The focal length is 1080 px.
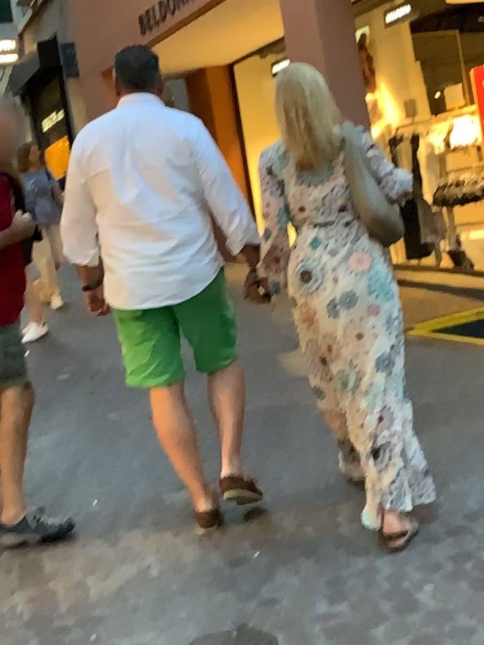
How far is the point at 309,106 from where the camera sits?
3.71 meters

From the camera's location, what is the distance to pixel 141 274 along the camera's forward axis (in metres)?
3.83

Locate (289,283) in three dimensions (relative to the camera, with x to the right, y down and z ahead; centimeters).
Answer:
(17, -13, 379)

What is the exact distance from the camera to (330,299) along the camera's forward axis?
3.70 m

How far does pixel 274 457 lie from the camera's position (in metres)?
4.83

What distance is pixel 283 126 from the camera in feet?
12.4

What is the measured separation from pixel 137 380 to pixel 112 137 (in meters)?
0.89

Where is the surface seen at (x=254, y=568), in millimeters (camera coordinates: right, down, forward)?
(40, 796, 3619)

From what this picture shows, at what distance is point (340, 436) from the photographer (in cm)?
372

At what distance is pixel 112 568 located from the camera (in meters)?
3.82

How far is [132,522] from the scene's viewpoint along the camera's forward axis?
4.23 meters

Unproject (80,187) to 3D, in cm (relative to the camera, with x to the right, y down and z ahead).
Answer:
(-58, -49, 391)

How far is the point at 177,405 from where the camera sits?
159 inches
